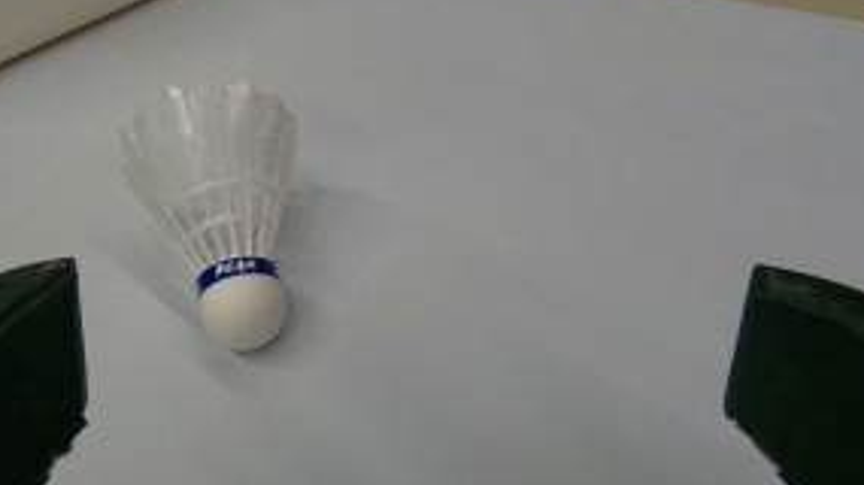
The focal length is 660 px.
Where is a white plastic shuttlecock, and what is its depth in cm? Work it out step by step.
Location: (207, 156)
Endpoints: (207, 89), (207, 331)
Size in pixels = 331 - 89 = 242 px
Actual size ≈ 7.7 cm
Depth = focal length * actual size / size in pixels = 660 * 7.7 / 242 = 21.0 cm
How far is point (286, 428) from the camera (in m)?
0.182
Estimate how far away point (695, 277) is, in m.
0.201
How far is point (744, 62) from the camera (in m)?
0.287
